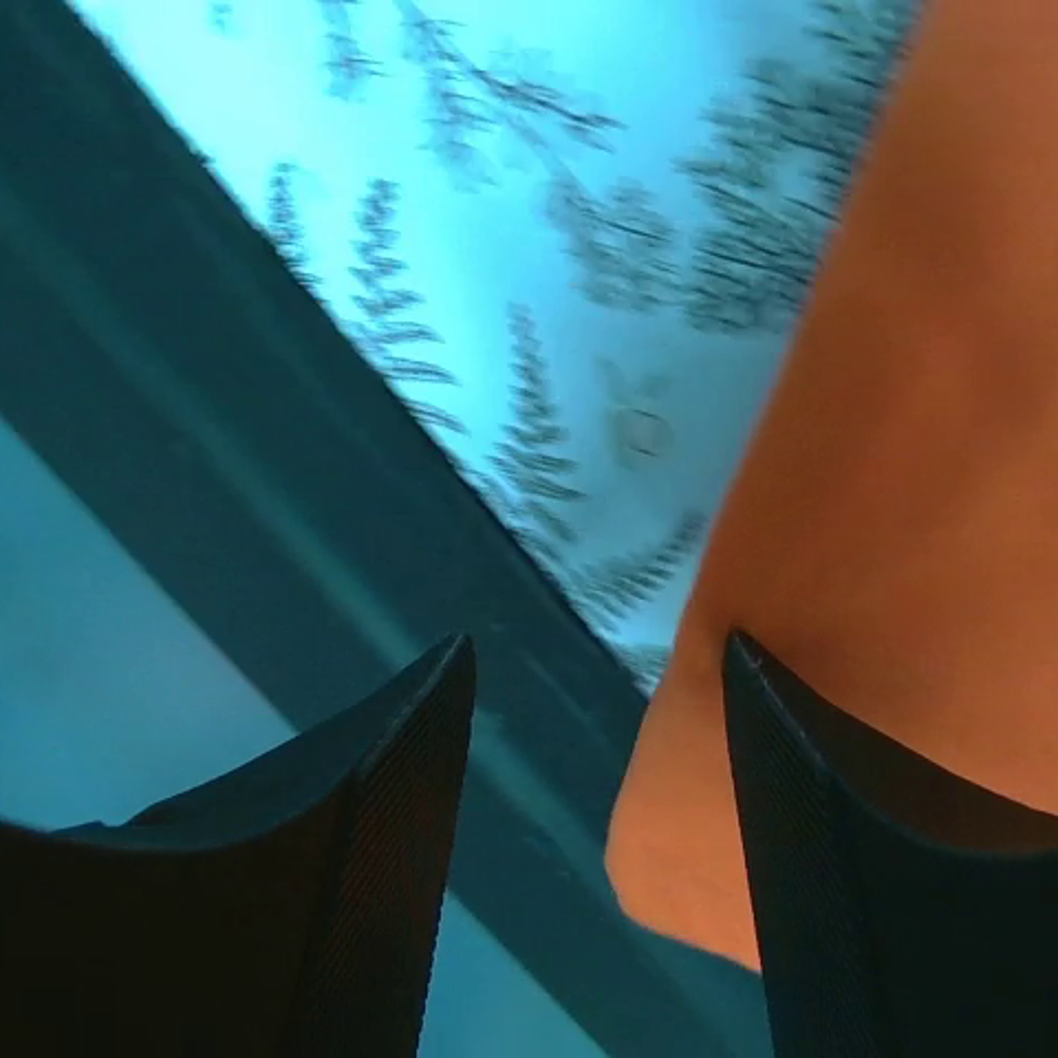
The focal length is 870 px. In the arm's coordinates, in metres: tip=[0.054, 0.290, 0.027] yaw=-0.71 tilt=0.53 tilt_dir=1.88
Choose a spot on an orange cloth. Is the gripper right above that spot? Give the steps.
Orange cloth: at (1012, 527)
Spot straight below the gripper: (633, 601)
Gap right in the picture: about 0.057 m
Gap up in the picture: about 0.035 m
Picture right, in the arm's axes = (cos(yaw), sin(yaw)) = (cos(-0.71), sin(-0.71)) = (0.758, -0.652)
Picture up, in the arm's axes = (-sin(yaw), cos(yaw)) = (0.652, 0.758)
Move = gap right * picture right + gap up * picture up = 0.057 * (0.758, -0.652) + 0.035 * (0.652, 0.758) = (0.066, -0.011) m
New position = tip + move = (0.054, 0.290) + (0.066, -0.011) = (0.120, 0.279) m
Distance to move = sqrt(0.066^2 + (-0.011)^2) = 0.067 m
Lined up (within 0.02 m)? 0.067 >= 0.02, so no
